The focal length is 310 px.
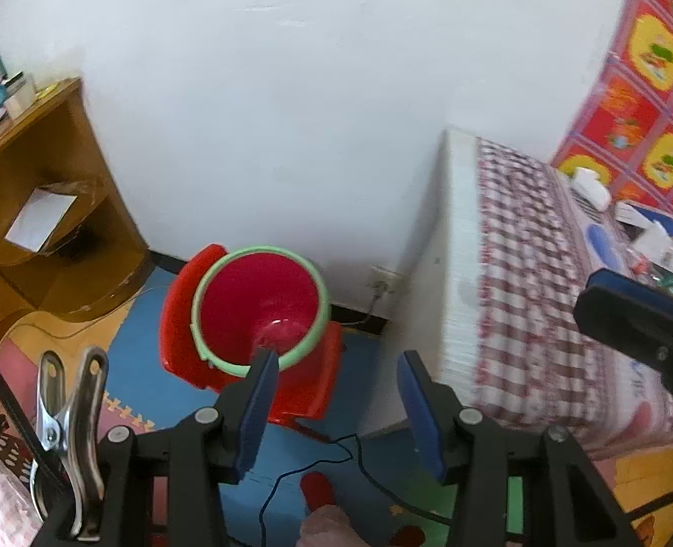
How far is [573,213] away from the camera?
0.337 meters

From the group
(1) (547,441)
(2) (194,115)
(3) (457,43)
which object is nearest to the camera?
(1) (547,441)

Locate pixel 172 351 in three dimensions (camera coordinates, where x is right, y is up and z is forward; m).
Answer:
(-0.289, -0.136, 0.475)

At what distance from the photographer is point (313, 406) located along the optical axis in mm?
659

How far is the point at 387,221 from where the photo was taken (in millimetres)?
622

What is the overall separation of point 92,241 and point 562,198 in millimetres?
1497

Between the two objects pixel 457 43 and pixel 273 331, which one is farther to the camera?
pixel 273 331

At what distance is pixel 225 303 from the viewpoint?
610 millimetres

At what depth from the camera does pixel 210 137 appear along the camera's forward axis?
0.541 m

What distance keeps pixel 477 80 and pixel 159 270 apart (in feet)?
3.941

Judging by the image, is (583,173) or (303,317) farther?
(303,317)

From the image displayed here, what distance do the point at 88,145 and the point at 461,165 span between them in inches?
34.59

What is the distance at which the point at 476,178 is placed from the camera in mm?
338

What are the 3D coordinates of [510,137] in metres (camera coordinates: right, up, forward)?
(0.272, 0.213, 0.393)

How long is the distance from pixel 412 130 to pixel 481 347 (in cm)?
36.3

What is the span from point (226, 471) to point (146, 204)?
36.58 inches

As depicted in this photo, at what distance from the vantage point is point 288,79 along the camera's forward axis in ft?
1.361

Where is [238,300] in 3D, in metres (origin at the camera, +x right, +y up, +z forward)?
(-0.212, -0.058, 0.642)

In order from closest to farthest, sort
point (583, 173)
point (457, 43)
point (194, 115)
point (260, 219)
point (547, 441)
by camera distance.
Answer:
point (547, 441)
point (457, 43)
point (583, 173)
point (194, 115)
point (260, 219)

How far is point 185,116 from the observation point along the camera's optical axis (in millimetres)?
506

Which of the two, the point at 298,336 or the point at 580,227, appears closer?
the point at 580,227

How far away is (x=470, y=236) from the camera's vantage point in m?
0.283

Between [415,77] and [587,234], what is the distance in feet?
1.081
